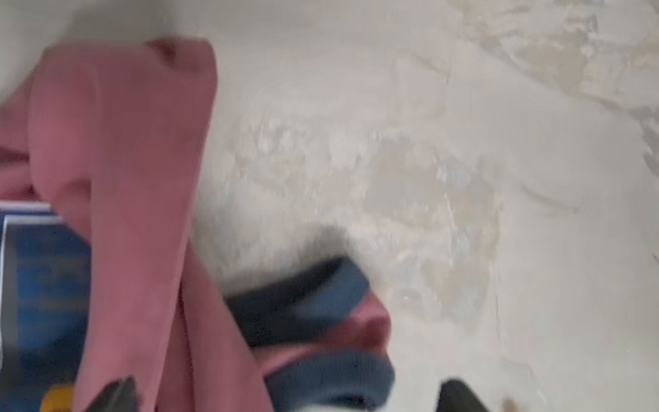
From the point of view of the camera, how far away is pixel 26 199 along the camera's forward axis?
0.211 metres

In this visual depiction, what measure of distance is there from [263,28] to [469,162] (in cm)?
12.6

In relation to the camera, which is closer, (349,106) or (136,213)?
(136,213)

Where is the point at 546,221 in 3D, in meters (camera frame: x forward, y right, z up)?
(0.280, 0.112, -0.005)

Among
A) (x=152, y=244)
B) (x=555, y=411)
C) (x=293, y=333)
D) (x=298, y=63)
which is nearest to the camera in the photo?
(x=152, y=244)

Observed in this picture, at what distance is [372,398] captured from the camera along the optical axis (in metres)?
0.225

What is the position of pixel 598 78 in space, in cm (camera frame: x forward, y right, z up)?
(28.7, 14.8, 6.8)

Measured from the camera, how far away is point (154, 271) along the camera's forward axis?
16.5 centimetres

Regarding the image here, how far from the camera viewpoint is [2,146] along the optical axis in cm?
21.2

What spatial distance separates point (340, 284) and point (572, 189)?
13.9 cm

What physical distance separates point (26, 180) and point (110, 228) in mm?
72

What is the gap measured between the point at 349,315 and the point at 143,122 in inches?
4.75

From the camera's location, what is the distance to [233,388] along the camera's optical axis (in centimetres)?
18.8

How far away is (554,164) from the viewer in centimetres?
28.1

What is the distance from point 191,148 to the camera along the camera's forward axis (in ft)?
0.582

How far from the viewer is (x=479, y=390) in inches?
10.71

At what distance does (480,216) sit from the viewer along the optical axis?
10.75 inches

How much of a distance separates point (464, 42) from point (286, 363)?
6.97 inches

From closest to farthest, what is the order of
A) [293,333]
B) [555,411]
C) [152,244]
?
[152,244], [293,333], [555,411]

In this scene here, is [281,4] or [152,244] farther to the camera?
[281,4]

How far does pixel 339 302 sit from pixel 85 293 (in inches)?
4.28

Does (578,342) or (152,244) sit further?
(578,342)

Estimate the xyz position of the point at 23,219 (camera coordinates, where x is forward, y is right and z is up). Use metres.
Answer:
(0.209, -0.131, -0.005)
